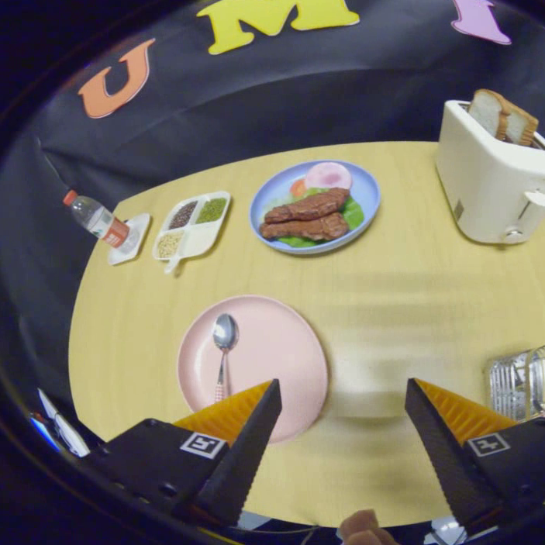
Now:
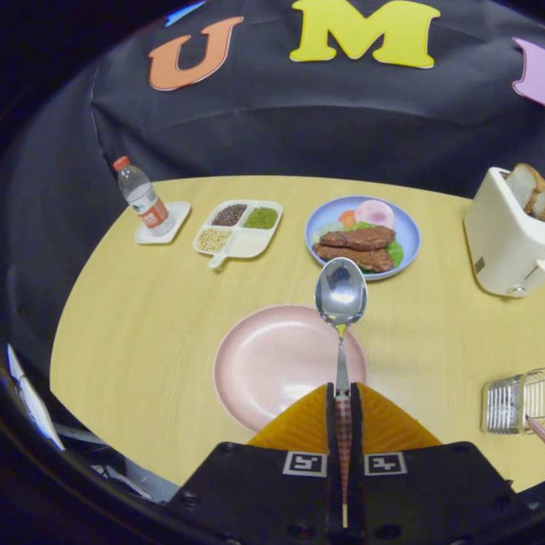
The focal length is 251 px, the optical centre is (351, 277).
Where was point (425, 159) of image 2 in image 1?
[380, 111]
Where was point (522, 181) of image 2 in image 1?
[486, 107]
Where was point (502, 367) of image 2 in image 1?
[508, 332]
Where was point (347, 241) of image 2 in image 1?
[292, 213]
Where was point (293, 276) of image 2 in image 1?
[245, 263]
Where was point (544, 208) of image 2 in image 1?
[521, 133]
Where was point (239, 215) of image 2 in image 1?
[190, 213]
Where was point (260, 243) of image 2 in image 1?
[210, 236]
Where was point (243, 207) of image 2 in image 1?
[194, 204]
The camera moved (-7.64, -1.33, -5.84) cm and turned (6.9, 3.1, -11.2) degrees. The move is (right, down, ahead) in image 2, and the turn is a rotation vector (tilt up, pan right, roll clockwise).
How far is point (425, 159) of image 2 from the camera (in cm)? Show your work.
Same point in image 1: (380, 111)
Lens distortion: too large to triangulate
Depth by eye: about 59.6 cm
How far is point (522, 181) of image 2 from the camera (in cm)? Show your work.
Same point in image 1: (486, 107)
Lens distortion: too large to triangulate
Depth by eye: about 32.2 cm
